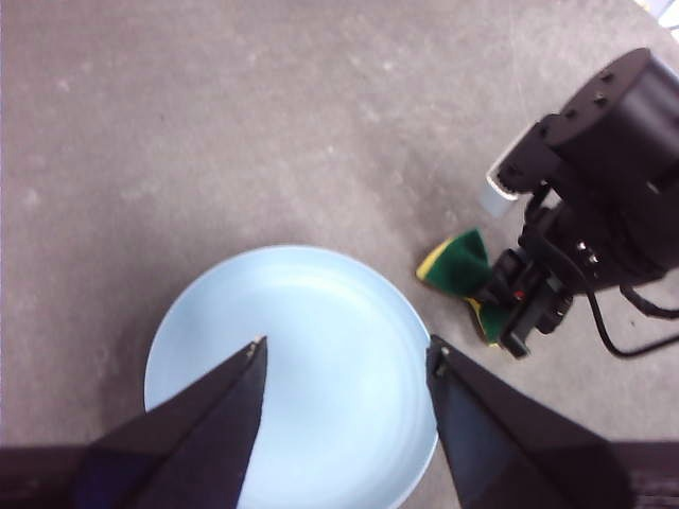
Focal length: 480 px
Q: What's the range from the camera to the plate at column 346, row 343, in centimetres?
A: 36.9 centimetres
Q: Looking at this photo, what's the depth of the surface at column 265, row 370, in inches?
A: 4.9 inches
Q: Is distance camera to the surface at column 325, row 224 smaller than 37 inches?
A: yep
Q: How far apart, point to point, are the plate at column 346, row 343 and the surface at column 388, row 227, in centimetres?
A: 12.8 centimetres
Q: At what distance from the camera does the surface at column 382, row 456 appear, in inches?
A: 13.0 inches
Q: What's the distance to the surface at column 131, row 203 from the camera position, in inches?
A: 15.4 inches
